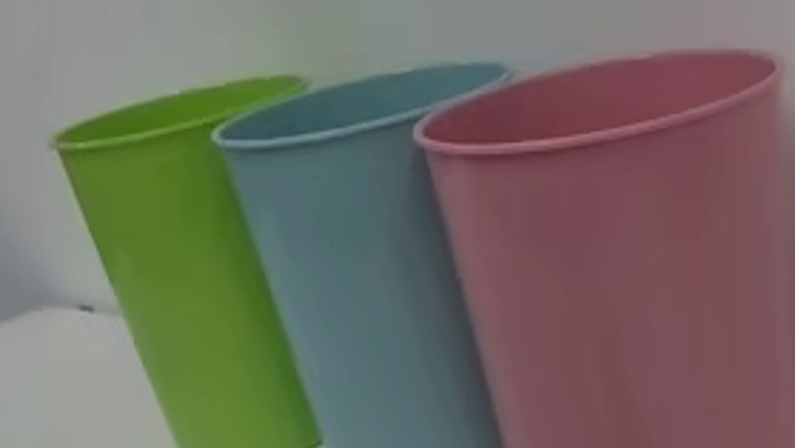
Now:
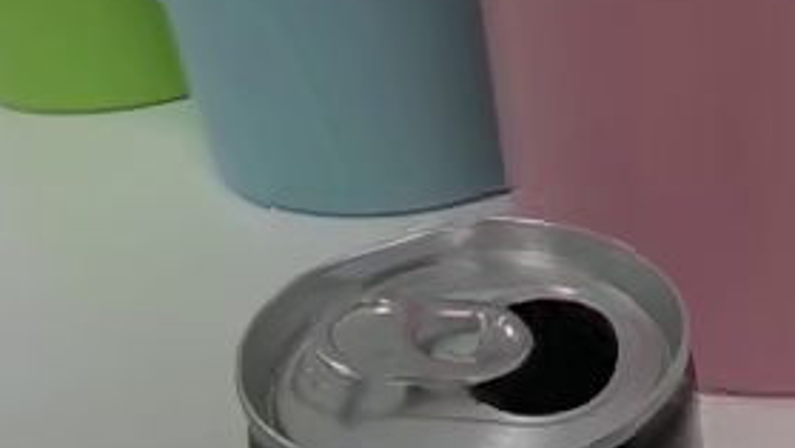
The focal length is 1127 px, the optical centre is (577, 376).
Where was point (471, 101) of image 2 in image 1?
[494, 445]
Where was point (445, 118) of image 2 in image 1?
out of view
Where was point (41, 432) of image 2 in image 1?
out of view
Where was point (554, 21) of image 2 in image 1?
[528, 424]
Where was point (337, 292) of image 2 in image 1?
out of view
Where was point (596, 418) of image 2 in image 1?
out of view
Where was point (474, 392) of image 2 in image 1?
out of view
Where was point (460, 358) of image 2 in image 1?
out of view
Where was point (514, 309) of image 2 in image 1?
out of view
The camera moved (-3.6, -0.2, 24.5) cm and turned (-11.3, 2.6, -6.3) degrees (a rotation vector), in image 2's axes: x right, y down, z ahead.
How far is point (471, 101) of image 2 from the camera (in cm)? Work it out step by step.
Match in image 1: (494, 445)
Lens distortion: small
With the camera's turn undone = (494, 445) rotated by (11.3, -2.6, 6.3) degrees = (447, 209)
Shift in y = 209 - 101 = 108 px
Pixels from centre = 209 - 376 = -167 px
Depth = (focal length * move down - pixels from centre * move ahead) / shift = (1127 * (-0.2) - (-167) * 24.5) / 108 = (-225.4 - (-4091.5)) / 108 = 3866.1 / 108 = 35.8 cm
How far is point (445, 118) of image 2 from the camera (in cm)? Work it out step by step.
Match in image 1: out of view, so can't triangulate
Depth: about 35.8 cm
